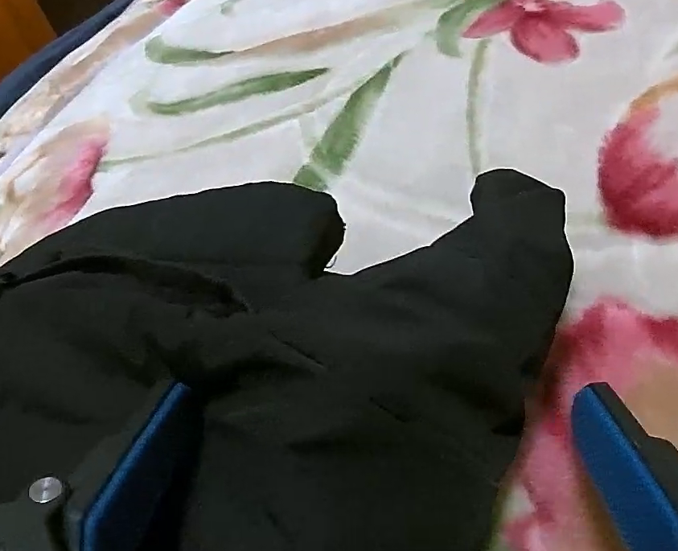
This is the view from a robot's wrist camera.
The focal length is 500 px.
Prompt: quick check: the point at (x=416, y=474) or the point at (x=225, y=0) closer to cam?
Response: the point at (x=416, y=474)

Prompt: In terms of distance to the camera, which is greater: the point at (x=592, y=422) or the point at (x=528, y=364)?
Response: the point at (x=528, y=364)

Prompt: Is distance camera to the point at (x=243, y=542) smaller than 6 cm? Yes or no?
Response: no

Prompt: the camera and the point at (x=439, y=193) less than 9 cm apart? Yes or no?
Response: no

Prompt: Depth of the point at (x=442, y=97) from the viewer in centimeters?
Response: 22.3 cm

